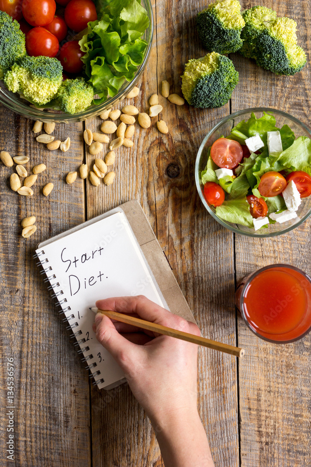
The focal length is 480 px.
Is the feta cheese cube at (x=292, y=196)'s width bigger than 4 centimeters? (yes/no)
no
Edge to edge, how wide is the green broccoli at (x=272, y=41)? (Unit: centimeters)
Close to 5.7 centimeters.
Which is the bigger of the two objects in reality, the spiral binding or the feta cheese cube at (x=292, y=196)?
The spiral binding comes out bigger.
